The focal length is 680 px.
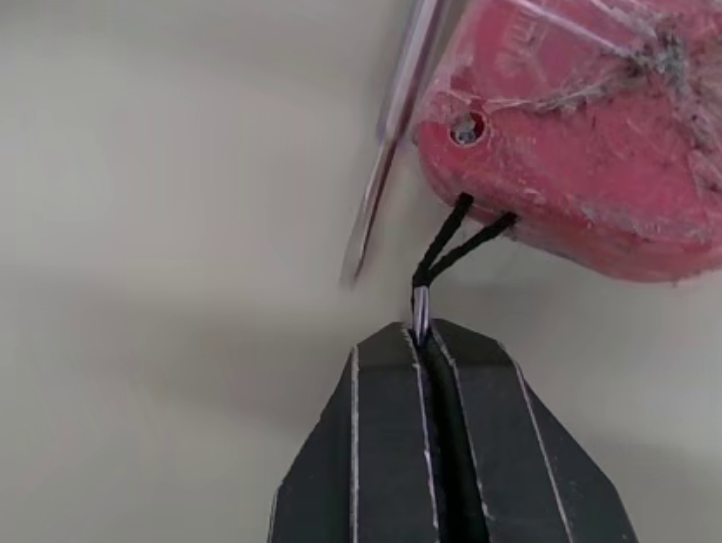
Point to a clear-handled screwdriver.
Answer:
(397, 96)

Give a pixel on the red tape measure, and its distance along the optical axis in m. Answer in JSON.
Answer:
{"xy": [646, 80], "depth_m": 0.093}

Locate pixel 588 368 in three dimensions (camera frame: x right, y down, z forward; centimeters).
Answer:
(3.2, 1.3, 9.5)

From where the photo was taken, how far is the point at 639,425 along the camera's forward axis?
9.3 centimetres

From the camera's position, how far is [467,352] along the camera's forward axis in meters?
0.088

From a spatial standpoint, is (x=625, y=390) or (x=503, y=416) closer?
(x=503, y=416)

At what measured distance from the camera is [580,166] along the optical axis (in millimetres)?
90

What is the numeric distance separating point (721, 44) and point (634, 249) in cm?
3.1

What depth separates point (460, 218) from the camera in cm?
9.7

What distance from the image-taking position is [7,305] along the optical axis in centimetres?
10.7

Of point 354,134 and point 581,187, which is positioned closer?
point 581,187

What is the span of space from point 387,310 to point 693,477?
48 millimetres

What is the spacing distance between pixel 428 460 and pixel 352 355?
1.20 inches

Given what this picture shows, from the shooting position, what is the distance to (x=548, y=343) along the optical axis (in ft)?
0.315

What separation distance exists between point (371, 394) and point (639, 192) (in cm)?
4.3

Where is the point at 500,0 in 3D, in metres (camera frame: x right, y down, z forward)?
(0.019, -0.038, 0.098)

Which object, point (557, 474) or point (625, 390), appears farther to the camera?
point (625, 390)

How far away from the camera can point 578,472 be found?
64 mm

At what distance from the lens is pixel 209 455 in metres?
0.096
